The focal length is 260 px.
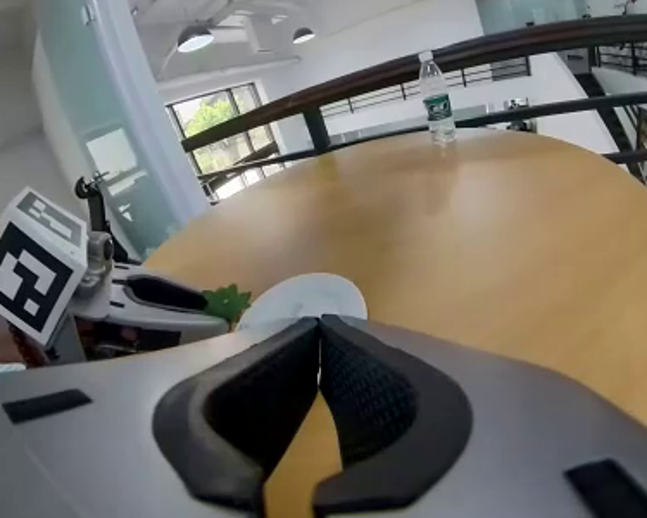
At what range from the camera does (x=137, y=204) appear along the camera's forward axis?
138.0 cm

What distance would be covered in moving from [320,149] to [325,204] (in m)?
0.512

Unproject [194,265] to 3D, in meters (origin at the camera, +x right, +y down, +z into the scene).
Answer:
(-0.258, 0.021, 0.504)

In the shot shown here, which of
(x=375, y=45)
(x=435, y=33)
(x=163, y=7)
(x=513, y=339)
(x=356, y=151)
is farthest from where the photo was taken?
(x=375, y=45)

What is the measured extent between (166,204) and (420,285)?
131.7 centimetres

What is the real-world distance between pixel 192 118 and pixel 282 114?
4807mm

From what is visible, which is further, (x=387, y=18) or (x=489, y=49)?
(x=387, y=18)

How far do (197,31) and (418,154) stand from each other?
12.107ft

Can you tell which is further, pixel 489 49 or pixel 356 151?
pixel 356 151

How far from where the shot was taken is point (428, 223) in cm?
36.1

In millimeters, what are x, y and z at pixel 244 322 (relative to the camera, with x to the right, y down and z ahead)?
(-96, 79, 323)

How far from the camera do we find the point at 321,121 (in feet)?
2.885

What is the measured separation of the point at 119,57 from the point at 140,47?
0.421ft

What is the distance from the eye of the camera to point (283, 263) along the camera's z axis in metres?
0.410

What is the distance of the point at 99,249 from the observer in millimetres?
175

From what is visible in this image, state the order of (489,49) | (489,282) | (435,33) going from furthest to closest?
(435,33) → (489,49) → (489,282)

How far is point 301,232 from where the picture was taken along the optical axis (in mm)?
471

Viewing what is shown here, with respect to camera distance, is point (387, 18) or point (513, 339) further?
point (387, 18)

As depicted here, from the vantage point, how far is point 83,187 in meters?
1.616

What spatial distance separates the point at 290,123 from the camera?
525.0 centimetres

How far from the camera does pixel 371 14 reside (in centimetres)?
403.6

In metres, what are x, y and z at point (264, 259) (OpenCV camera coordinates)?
(-0.097, 0.003, 0.437)

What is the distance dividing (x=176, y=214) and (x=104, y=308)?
1218 mm
